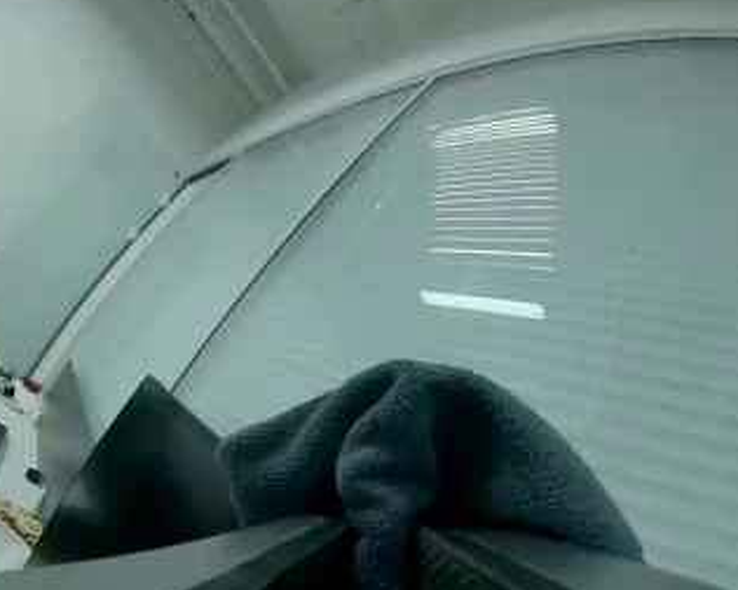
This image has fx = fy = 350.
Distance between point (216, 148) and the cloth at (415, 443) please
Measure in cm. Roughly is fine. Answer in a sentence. As the crow flies, point (216, 148) to the cloth at (415, 443) is 317 centimeters.
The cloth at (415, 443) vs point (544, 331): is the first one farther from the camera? No
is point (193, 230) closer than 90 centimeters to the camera No
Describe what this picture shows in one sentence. A gripper holds a dark bluish-grey cloth in front of a large, pale, glossy panel that shows a reflection of window blinds.
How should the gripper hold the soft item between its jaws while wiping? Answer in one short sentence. Keep a firm grip on the bunched middle so the loose ends can wipe the surface without slipping out.
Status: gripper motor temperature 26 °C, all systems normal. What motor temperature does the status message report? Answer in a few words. 26 °C
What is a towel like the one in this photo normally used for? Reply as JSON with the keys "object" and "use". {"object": "towel", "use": "wiping or drying surfaces"}
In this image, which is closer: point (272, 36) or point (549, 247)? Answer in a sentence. Between point (272, 36) and point (549, 247), the one more in the foreground is point (549, 247).
